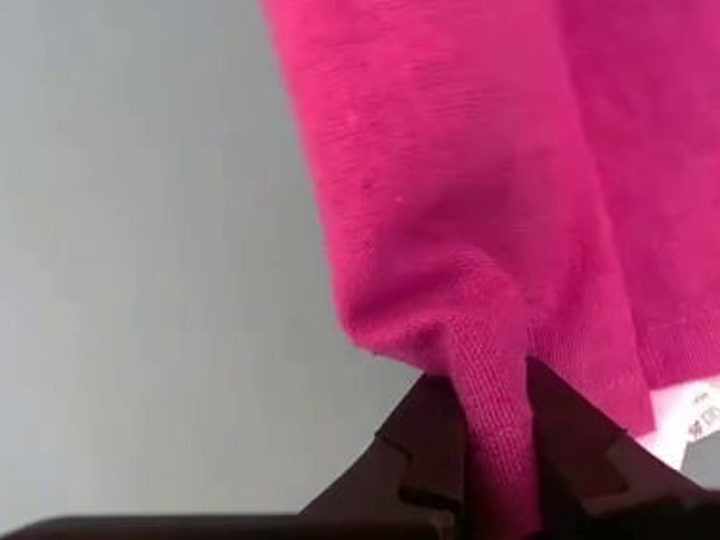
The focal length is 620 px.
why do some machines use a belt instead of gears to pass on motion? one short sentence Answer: Belts run quieter and can link shafts that are far apart.
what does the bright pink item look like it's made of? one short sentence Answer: It looks like a soft woven or knit fabric.
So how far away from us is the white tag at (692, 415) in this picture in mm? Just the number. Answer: 130
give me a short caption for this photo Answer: Gripper pinching a pink cloth
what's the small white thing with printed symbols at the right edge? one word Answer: Tag
